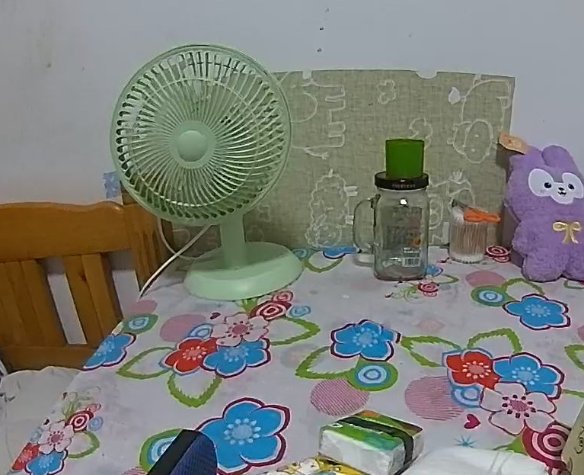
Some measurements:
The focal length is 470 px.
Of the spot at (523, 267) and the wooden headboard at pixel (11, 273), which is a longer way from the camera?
wooden headboard at pixel (11, 273)
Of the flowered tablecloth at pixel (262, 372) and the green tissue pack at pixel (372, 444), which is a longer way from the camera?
flowered tablecloth
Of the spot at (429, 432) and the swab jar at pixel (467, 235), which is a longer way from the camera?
swab jar at pixel (467, 235)
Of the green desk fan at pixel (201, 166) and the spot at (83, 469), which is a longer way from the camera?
green desk fan at pixel (201, 166)
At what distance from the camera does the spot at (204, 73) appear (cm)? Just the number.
48.9
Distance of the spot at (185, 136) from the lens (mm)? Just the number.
499
